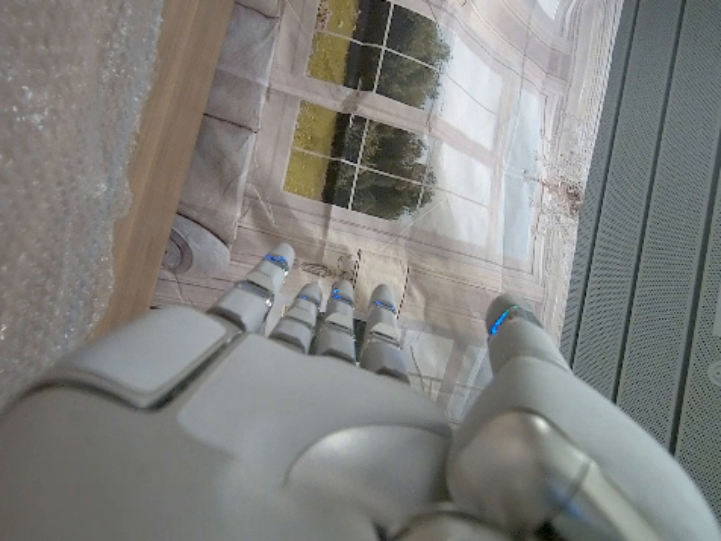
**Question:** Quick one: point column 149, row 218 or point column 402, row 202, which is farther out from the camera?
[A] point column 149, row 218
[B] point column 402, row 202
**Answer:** B

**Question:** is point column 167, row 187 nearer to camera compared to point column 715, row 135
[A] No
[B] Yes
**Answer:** B

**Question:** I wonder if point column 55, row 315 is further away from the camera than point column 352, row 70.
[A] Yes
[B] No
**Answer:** B

